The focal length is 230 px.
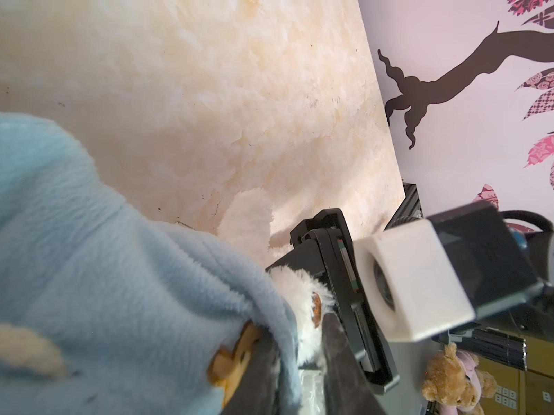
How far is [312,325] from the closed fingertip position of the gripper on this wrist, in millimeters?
20

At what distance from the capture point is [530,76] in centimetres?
38.6

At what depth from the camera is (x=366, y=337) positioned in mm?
130

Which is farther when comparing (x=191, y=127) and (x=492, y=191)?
(x=492, y=191)

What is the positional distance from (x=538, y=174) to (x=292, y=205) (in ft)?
1.819

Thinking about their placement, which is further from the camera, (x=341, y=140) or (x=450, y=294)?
(x=341, y=140)

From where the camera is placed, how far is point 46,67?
0.187 m

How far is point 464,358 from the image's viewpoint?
600 millimetres

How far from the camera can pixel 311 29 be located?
1.233 feet

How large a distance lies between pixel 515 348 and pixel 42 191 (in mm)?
836

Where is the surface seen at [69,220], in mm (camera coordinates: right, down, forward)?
(-71, 4, 89)

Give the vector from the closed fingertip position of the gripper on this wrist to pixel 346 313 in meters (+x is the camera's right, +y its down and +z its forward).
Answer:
(0.030, 0.008, 0.032)

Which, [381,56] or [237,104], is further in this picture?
[381,56]

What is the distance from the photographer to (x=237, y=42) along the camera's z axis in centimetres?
28.7

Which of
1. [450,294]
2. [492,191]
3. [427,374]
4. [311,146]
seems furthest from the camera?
[427,374]

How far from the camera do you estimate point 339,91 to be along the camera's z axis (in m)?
0.420

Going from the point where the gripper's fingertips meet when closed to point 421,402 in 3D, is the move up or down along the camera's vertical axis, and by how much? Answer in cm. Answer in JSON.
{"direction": "down", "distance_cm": 42.7}

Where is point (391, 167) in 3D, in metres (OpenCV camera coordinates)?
(0.287, -0.095, 0.548)

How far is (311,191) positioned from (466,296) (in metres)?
0.304

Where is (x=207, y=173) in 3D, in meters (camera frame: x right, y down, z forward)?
(-0.073, -0.035, 0.260)

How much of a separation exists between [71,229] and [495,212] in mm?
144

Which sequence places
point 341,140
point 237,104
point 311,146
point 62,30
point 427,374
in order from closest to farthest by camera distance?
point 62,30, point 237,104, point 311,146, point 341,140, point 427,374

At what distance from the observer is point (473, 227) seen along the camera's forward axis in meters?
0.068

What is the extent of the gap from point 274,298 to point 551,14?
0.638 m

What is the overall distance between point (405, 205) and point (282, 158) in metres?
0.424

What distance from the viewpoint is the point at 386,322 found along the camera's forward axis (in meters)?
0.081

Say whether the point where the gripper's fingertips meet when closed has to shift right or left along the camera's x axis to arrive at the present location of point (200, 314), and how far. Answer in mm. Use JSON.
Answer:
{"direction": "left", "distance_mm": 38}
